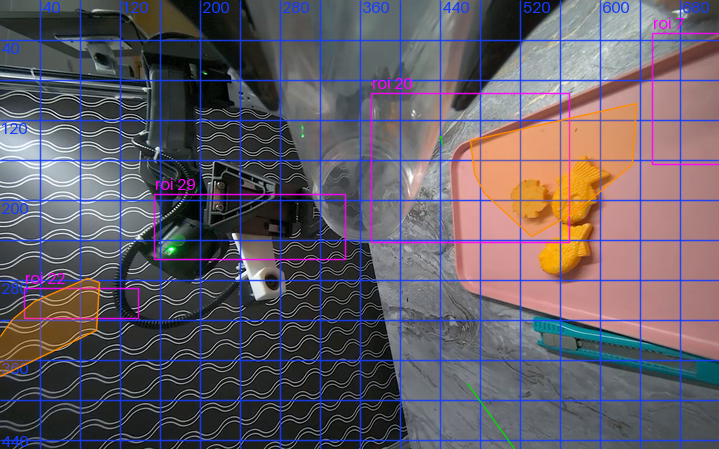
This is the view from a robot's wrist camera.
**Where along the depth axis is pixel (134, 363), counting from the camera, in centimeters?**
About 54 centimeters

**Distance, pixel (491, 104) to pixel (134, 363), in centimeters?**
About 82 centimeters

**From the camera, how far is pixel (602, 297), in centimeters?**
About 25 centimeters

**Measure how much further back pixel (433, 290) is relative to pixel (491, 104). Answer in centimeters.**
About 16 centimeters

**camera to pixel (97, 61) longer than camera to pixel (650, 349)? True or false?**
True

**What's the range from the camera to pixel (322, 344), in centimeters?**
About 70 centimeters

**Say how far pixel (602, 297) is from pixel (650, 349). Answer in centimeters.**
About 5 centimeters

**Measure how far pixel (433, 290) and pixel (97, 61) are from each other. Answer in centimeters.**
About 95 centimeters

